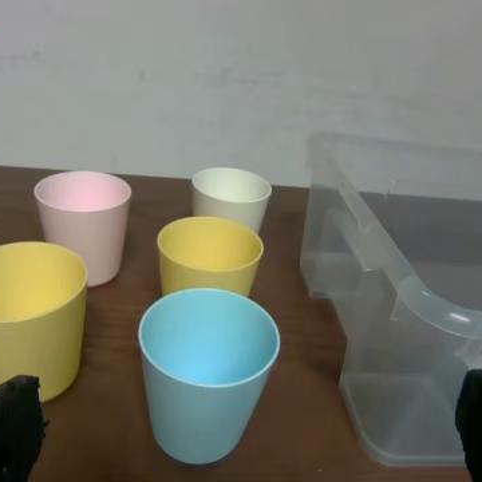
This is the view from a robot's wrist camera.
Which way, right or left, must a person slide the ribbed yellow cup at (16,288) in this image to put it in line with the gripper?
right
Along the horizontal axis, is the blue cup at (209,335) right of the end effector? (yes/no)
no
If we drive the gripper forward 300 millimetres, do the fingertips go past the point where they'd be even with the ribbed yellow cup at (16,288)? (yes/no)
yes
